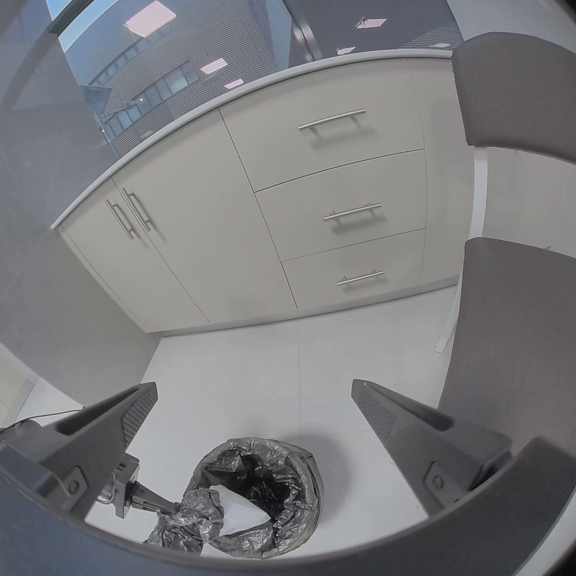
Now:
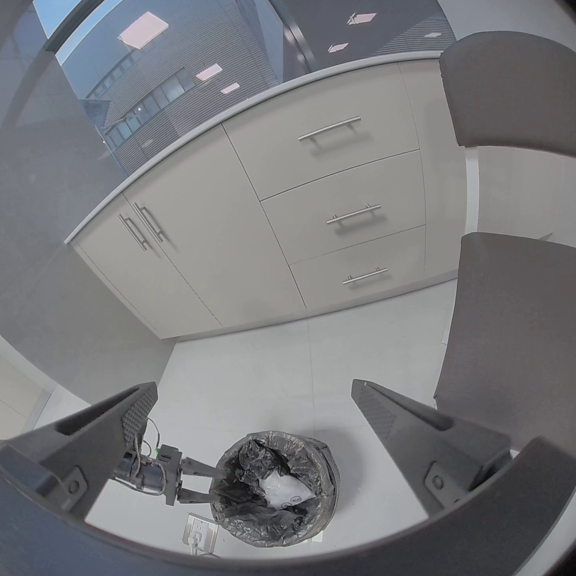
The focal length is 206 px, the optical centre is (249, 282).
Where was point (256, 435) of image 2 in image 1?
[238, 442]
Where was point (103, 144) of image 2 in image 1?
[102, 133]
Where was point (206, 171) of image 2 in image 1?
[199, 158]
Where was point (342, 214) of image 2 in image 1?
[339, 211]
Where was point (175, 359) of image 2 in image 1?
[160, 354]
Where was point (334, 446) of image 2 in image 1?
[319, 455]
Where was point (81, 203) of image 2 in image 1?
[71, 188]
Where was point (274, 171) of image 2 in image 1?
[271, 161]
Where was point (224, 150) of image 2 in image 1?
[219, 136]
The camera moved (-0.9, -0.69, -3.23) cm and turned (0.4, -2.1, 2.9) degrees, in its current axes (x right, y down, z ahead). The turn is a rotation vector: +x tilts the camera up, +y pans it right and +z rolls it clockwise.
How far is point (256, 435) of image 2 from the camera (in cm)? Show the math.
Match in image 1: (238, 442)
Lens distortion: too large to triangulate
Depth by eye ~ 37.4 cm
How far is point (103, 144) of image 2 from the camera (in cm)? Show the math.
Match in image 1: (102, 133)
Lens distortion: too large to triangulate
Depth by eye ~ 92.1 cm
